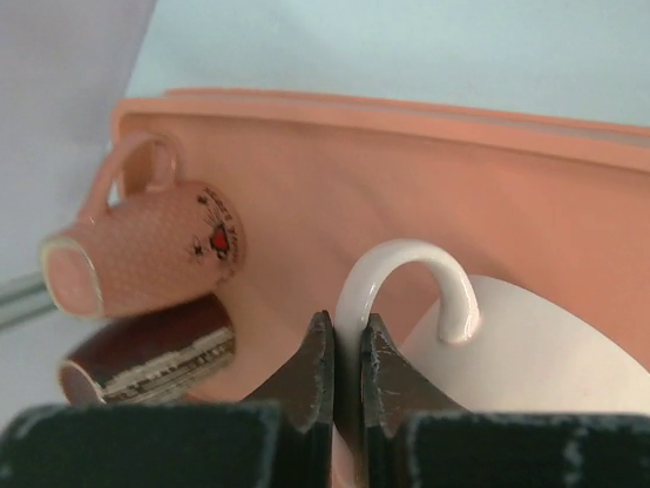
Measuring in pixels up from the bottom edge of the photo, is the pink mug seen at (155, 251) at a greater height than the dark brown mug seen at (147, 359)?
yes
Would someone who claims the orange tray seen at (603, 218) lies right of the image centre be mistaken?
no
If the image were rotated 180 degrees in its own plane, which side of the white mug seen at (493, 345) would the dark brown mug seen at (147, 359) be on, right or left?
right
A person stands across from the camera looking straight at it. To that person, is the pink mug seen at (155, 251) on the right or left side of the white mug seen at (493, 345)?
right
